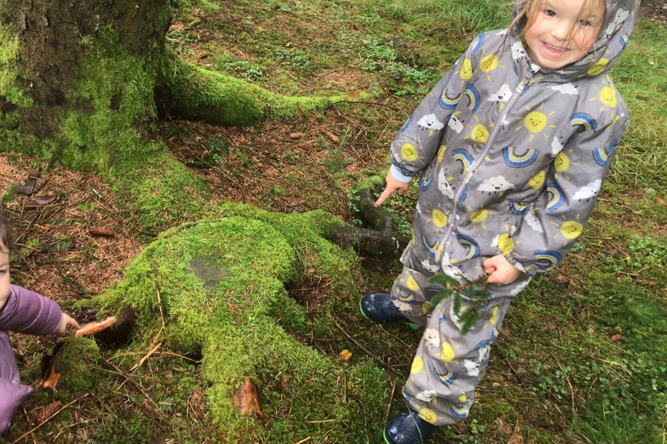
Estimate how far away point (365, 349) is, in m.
2.984
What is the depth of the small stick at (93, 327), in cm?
252.5
